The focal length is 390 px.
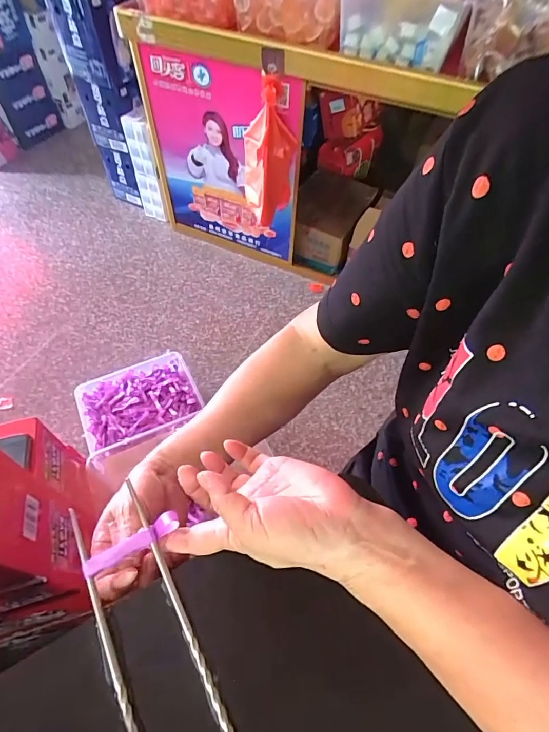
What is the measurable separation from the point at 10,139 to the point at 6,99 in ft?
0.70

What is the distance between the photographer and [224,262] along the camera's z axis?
1.66 m

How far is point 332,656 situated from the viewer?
1.140 ft

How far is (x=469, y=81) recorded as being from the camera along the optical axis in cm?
100.2

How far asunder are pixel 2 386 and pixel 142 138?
1085 millimetres

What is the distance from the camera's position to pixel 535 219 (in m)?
0.19

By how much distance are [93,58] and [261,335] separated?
121.4 centimetres

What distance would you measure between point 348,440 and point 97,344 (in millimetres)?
923

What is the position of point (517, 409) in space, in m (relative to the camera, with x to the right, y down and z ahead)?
(0.136, 0.024, 0.218)

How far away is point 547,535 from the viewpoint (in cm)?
22.4

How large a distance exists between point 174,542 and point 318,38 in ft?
4.44

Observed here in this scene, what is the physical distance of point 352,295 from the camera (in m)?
0.31

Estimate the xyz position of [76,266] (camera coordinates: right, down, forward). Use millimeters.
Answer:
(-829, -418, 1640)

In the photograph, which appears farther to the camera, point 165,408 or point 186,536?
point 165,408

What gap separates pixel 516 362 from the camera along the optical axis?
0.714ft

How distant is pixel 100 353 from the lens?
4.446 ft

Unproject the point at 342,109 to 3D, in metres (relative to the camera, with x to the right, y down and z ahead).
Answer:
(0.333, -1.247, 1.905)

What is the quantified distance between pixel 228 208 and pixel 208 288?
32.6 centimetres

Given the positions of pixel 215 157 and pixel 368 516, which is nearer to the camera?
pixel 368 516

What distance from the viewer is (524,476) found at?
0.23 metres

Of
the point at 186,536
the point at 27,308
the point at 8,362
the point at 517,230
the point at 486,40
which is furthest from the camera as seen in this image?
the point at 27,308

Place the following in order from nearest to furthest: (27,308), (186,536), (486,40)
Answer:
(186,536) → (486,40) → (27,308)

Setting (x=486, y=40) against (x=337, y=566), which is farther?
(x=486, y=40)
